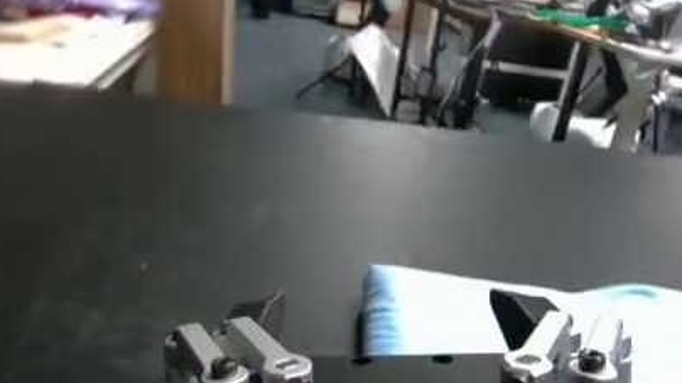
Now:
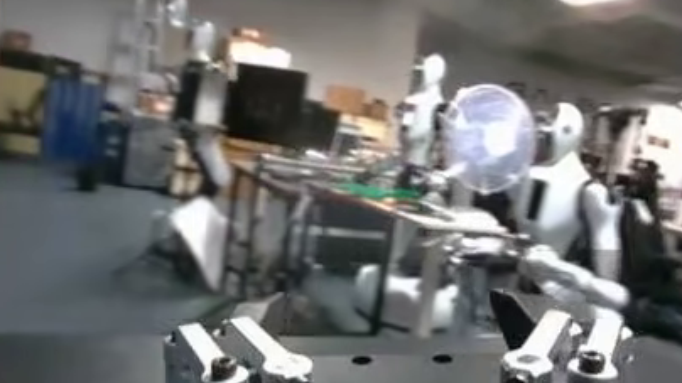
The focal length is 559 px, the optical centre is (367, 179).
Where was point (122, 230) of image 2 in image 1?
[297, 56]
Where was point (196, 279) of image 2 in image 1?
[371, 104]
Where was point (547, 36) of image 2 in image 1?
out of view
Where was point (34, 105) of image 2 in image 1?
out of view
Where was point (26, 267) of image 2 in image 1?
hidden
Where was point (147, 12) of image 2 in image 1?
out of view
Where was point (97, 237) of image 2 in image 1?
[275, 61]
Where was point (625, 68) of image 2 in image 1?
out of view
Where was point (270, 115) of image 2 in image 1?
out of view
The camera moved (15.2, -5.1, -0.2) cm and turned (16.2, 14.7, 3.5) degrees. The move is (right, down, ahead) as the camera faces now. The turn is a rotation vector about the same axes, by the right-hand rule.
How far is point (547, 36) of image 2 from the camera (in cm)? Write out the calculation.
In image 1: out of view, so can't triangulate
Depth by eye ≈ 634.3 cm
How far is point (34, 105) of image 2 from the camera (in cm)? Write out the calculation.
In image 1: out of view, so can't triangulate
Depth by eye ≈ 653.1 cm
